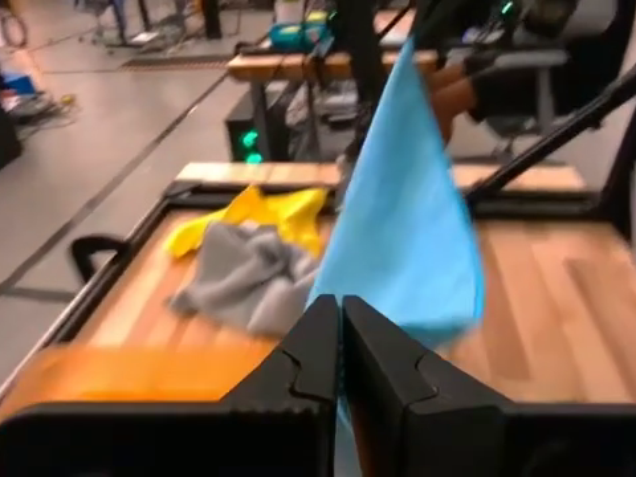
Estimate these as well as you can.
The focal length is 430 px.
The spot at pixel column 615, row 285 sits 57.1 cm from the camera.
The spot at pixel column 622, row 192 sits 64.8 cm from the camera.
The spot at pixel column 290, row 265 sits 58.6 cm from the camera.
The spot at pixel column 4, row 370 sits 165.0 cm from the camera.
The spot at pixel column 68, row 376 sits 46.6 cm from the camera.
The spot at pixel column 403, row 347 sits 7.5 cm from the camera.
